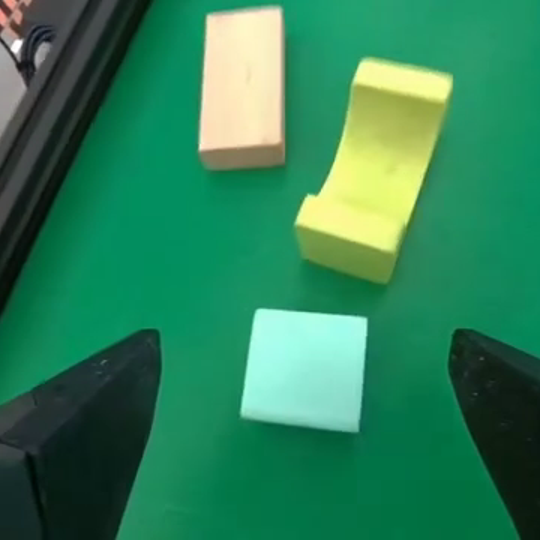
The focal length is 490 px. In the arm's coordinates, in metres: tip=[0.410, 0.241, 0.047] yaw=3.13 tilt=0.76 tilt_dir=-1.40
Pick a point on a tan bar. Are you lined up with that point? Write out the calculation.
Tan bar: pixel (242, 87)
Where the gripper would land if it went straight down: (319, 383)
Error right in the image: about -0.022 m
Error up in the image: about 0.105 m
Image right, in the arm's axes = (cos(yaw), sin(yaw)) = (cos(3.13), sin(3.13)) = (-1.000, 0.012)
Image up, in the arm's axes = (-sin(yaw), cos(yaw)) = (-0.012, -1.000)
Move = error right * image right + error up * image up = -0.022 * (-1.000, 0.012) + 0.105 * (-0.012, -1.000) = (0.021, -0.105) m
Target = tip + move = (0.410, 0.241) + (0.021, -0.105) = (0.431, 0.136) m
Length of the move = sqrt(0.021^2 + (-0.105)^2) = 0.107 m
Lined up (within 0.02 m)? 0.107 >= 0.02, so no
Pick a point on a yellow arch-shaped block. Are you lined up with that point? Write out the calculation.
Yellow arch-shaped block: pixel (375, 170)
Where the gripper would land if it went straight down: (319, 383)
Error right in the image: about 0.020 m
Error up in the image: about 0.064 m
Image right, in the arm's axes = (cos(yaw), sin(yaw)) = (cos(3.13), sin(3.13)) = (-1.000, 0.012)
Image up, in the arm's axes = (-sin(yaw), cos(yaw)) = (-0.012, -1.000)
Move = error right * image right + error up * image up = 0.020 * (-1.000, 0.012) + 0.064 * (-0.012, -1.000) = (-0.021, -0.064) m
Target = tip + move = (0.410, 0.241) + (-0.021, -0.064) = (0.389, 0.177) m
Length of the move = sqrt((-0.021)^2 + (-0.064)^2) = 0.067 m
Lined up (within 0.02 m)? 0.067 >= 0.02, so no
